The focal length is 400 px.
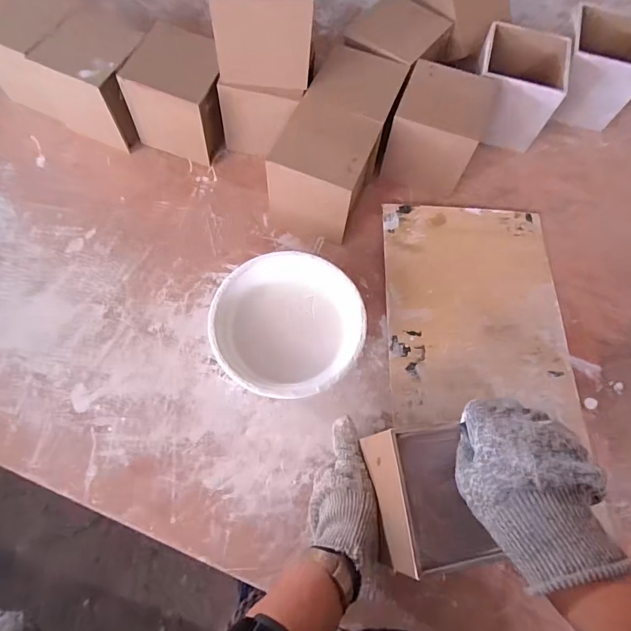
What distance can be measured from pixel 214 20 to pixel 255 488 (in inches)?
20.39

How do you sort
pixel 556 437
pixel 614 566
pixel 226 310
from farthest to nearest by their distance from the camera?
pixel 226 310 > pixel 556 437 > pixel 614 566

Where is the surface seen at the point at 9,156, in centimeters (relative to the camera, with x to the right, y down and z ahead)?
(-44.4, -23.1, 58.4)

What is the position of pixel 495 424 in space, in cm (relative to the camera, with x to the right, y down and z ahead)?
(12.8, 7.7, 28.7)

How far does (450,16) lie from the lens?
0.580 m

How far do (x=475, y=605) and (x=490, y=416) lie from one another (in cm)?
25.7

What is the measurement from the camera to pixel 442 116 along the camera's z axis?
0.573 meters

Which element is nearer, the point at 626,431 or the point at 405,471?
the point at 405,471

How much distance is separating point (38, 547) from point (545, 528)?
1279mm

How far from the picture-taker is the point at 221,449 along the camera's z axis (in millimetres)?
458

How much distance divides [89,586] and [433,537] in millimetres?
1097

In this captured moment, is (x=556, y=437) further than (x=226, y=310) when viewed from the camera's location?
No

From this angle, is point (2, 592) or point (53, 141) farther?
point (2, 592)

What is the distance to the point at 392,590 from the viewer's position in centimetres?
41.5

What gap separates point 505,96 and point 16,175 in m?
0.687

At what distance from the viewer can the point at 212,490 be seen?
440 mm

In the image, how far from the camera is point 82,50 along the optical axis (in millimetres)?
536

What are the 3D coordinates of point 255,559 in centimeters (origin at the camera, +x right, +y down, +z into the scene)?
(-6.3, 25.4, 42.0)

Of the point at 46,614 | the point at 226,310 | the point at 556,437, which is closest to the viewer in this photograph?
the point at 556,437

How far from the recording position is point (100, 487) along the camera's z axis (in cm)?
43.6

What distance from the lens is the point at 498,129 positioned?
0.581 m

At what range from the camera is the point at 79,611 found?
1011 millimetres

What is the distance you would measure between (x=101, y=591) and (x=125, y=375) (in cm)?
88.2
